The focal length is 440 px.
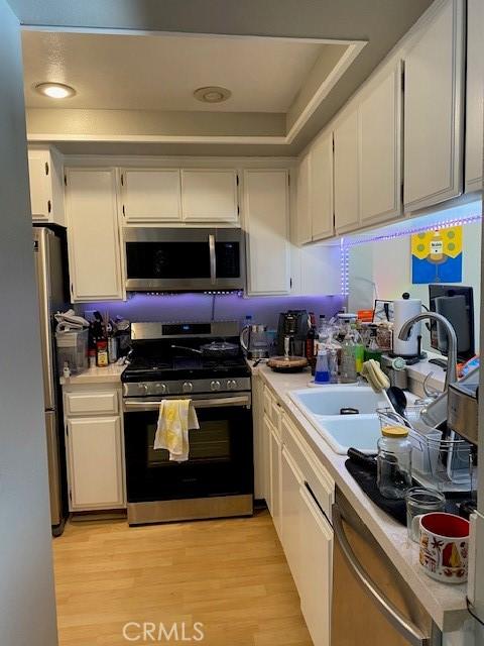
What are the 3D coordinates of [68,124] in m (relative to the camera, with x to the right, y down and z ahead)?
(-1.04, -1.18, 2.65)

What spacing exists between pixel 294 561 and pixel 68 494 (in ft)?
5.12

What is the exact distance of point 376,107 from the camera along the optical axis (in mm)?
1758

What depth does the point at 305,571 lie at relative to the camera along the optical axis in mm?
1801

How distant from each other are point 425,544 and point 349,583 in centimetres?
52

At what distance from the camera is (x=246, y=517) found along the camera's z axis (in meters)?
2.83

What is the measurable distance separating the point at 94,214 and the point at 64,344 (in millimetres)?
886

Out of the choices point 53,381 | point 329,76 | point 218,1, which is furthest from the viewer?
point 53,381

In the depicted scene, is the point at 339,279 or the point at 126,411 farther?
the point at 339,279

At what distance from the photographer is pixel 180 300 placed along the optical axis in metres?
3.31

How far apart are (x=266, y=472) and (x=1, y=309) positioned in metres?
1.97

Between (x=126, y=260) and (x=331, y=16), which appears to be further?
(x=126, y=260)

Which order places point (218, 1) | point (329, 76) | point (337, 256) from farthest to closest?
point (337, 256)
point (329, 76)
point (218, 1)

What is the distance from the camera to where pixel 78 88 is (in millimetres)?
2389

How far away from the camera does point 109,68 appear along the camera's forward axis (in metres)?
2.17

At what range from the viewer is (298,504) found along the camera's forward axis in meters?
1.87

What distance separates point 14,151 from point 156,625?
6.52 feet

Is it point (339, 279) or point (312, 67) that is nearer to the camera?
point (312, 67)

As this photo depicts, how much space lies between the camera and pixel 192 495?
2.78m

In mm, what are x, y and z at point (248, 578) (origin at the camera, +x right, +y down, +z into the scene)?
(33, 1300, 2256)

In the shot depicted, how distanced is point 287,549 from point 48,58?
2581 millimetres

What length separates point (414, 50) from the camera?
58.2 inches

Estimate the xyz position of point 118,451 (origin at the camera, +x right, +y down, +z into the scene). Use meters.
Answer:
(-0.78, 0.81, 2.79)
